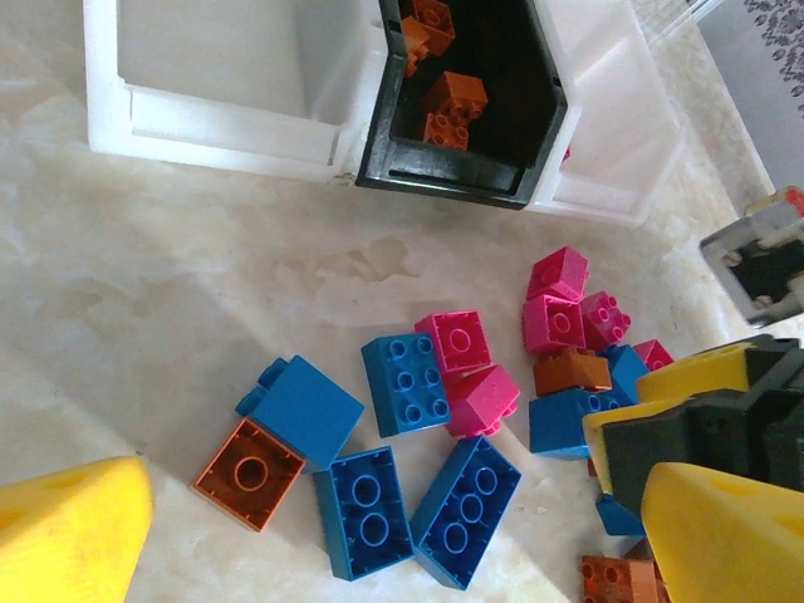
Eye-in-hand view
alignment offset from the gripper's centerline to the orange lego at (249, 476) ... Left by 2 inches, down by 3 inches.
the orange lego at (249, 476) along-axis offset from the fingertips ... 3 inches.
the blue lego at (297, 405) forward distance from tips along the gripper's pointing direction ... 4 inches.
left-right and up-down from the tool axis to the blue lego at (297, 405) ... Left by 2 inches, down by 2 inches.
